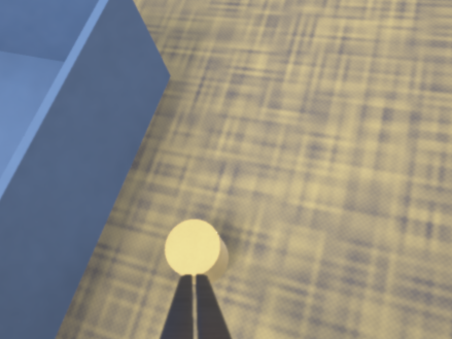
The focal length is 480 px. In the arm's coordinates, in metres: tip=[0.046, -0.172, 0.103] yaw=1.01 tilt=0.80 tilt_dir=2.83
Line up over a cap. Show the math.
Cap: pixel (197, 250)
Going straight down, the gripper lands at: (218, 300)
Gap right in the image ≈ -0.004 m
Gap up in the image ≈ 0.015 m
Image right, in the arm's axes = (cos(yaw), sin(yaw)) = (cos(1.01), sin(1.01)) = (0.532, 0.847)
Image up, in the arm's axes = (-sin(yaw), cos(yaw)) = (-0.847, 0.532)
Move = gap right × image right + gap up × image up = -0.004 × (0.532, 0.847) + 0.015 × (-0.847, 0.532) = (-0.015, 0.005) m
Target = tip + move = (0.046, -0.172) + (-0.015, 0.005) = (0.031, -0.167) m
Distance to move = √((-0.015)² + 0.005²) = 0.016 m
Lined up already (within 0.02 m)? 0.016 < 0.02, so yes
